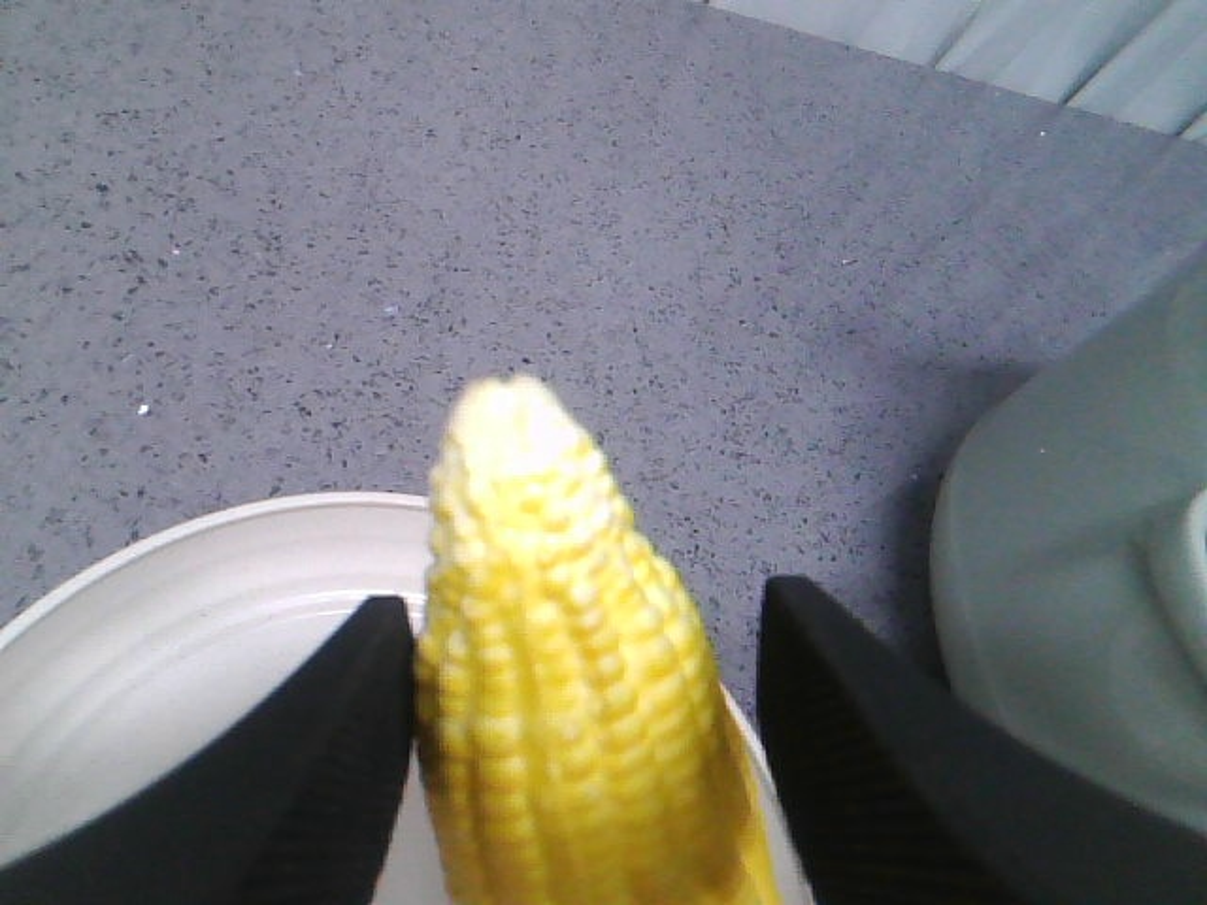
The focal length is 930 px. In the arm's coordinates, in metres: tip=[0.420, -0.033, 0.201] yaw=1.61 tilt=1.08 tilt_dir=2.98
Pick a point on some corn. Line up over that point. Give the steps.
Corn: pixel (589, 781)
Going straight down, the gripper lands at: (584, 644)
Gap right in the image ≈ -0.001 m
Gap up in the image ≈ -0.018 m
Image right, in the arm's axes = (cos(yaw), sin(yaw)) = (cos(1.61), sin(1.61)) = (-0.039, 0.999)
Image up, in the arm's axes = (-sin(yaw), cos(yaw)) = (-0.999, -0.039)
Move = gap right × image right + gap up × image up = -0.001 × (-0.039, 0.999) + (-0.018) × (-0.999, -0.039) = (0.018, 0.000) m
New position = tip + move = (0.420, -0.033) + (0.018, 0.000) = (0.438, -0.033) m
Length of the move = √(0.018² + 0.000²) = 0.018 m
Lined up before the move (within 0.02 m)? 0.018 < 0.02, so yes
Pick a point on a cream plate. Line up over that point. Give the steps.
Cream plate: pixel (208, 611)
Going straight down, the gripper lands at: (584, 644)
Gap right in the image ≈ -0.047 m
Gap up in the image ≈ 0.045 m
Image right, in the arm's axes = (cos(yaw), sin(yaw)) = (cos(1.61), sin(1.61)) = (-0.039, 0.999)
Image up, in the arm's axes = (-sin(yaw), cos(yaw)) = (-0.999, -0.039)
Move = gap right × image right + gap up × image up = -0.047 × (-0.039, 0.999) + 0.045 × (-0.999, -0.039) = (-0.043, -0.049) m
New position = tip + move = (0.420, -0.033) + (-0.043, -0.049) = (0.377, -0.082) m
Length of the move = √((-0.043)² + (-0.049)²) = 0.065 m
Lined up before the move (within 0.02 m)? 0.065 ≥ 0.02, so no
